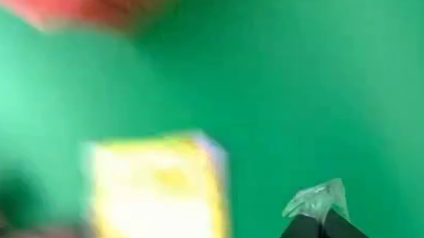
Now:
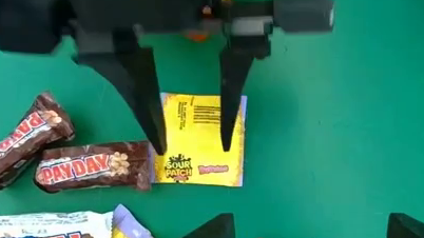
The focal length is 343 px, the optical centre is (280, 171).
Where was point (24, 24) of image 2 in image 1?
moved
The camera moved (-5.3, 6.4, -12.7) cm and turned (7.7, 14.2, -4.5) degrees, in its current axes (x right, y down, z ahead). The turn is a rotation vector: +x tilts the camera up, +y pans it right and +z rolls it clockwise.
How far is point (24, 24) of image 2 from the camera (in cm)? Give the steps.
Match in image 1: it moved, so can't triangulate
Estimated depth ≈ 17.4 cm
